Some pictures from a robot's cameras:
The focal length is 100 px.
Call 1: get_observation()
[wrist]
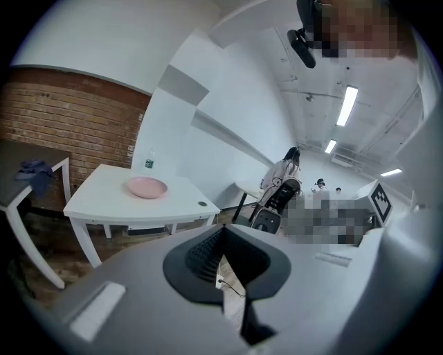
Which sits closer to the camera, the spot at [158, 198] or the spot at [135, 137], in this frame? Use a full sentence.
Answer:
Of the spot at [158, 198] and the spot at [135, 137], nearest the camera position is the spot at [158, 198].
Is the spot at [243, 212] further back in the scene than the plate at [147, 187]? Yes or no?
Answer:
yes
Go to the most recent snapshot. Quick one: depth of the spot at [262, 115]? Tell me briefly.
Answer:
The camera depth at the spot at [262, 115] is 1.75 m.
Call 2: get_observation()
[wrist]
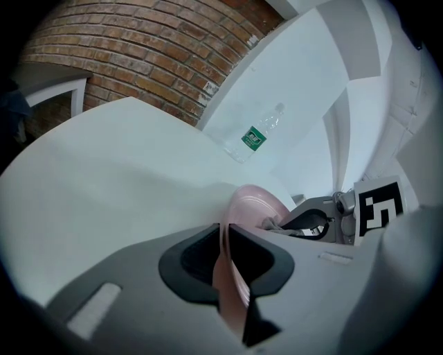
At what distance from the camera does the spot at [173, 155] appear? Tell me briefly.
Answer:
The camera depth at the spot at [173, 155] is 0.18 m.
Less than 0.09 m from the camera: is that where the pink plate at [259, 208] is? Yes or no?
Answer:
no
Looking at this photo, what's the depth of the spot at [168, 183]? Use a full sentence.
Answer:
The distance between the lens and the spot at [168, 183] is 0.13 m.
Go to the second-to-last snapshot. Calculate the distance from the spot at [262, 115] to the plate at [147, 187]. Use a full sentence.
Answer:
The distance from the spot at [262, 115] to the plate at [147, 187] is 2.09 m.
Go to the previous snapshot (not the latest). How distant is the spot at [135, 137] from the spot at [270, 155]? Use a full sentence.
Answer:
The distance separating the spot at [270, 155] and the spot at [135, 137] is roughly 2.72 m.
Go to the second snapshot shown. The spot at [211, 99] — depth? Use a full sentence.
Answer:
From the lens, the spot at [211, 99] is about 0.43 m away.
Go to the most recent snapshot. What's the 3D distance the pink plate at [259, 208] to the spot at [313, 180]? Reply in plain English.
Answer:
Straight-line distance, the pink plate at [259, 208] to the spot at [313, 180]: 1.57 m.
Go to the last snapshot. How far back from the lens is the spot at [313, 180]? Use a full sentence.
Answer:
The image puts the spot at [313, 180] at a depth of 1.20 m.
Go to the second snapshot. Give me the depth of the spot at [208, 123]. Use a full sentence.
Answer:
In camera coordinates, the spot at [208, 123] has a depth of 0.33 m.
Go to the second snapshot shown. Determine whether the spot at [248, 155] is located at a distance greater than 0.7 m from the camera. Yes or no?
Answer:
no
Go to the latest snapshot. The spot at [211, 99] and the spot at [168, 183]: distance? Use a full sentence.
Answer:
As the crow flies, the spot at [211, 99] to the spot at [168, 183] is 0.47 m.
